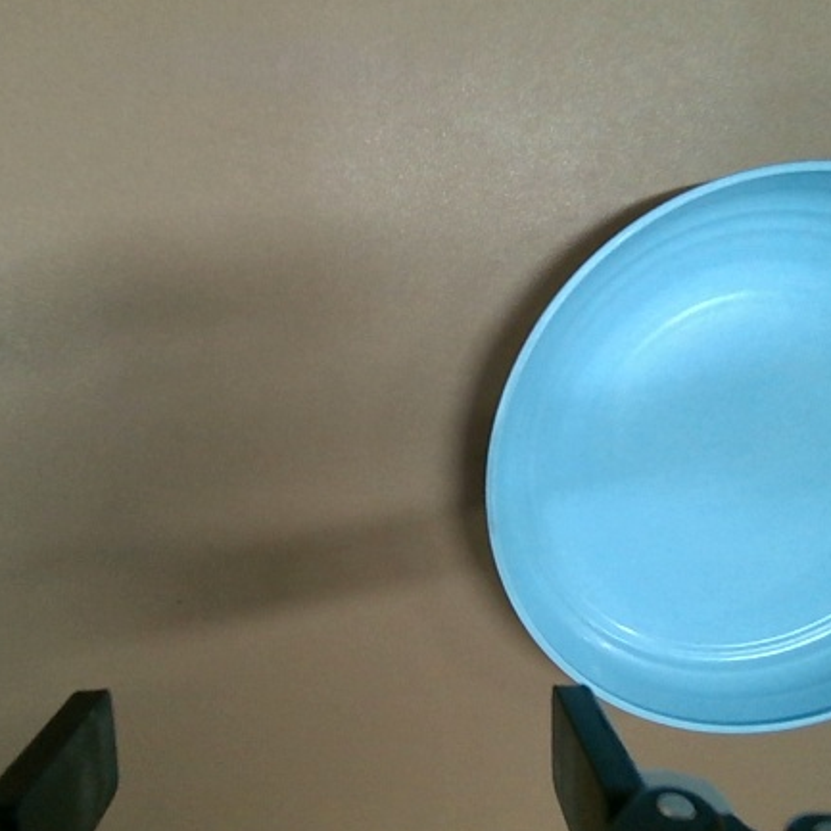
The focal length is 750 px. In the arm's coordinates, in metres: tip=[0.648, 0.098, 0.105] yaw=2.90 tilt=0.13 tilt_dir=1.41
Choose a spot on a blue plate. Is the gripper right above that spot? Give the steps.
Blue plate: at (739, 467)
Where the gripper would land: (347, 518)
Gap right in the image: about 0.142 m
Gap up in the image: about 0.017 m
Image right, in the arm's axes = (cos(yaw), sin(yaw)) = (cos(2.90), sin(2.90)) = (-0.971, 0.239)
Image up, in the arm's axes = (-sin(yaw), cos(yaw)) = (-0.239, -0.971)
Move = gap right * image right + gap up * image up = 0.142 * (-0.971, 0.239) + 0.017 * (-0.239, -0.971) = (-0.142, 0.017) m
Goal = tip + move = (0.648, 0.098) + (-0.142, 0.017) = (0.506, 0.115) m
Distance to move = sqrt((-0.142)^2 + 0.017^2) = 0.143 m
Lined up (within 0.02 m)? 0.143 >= 0.02, so no
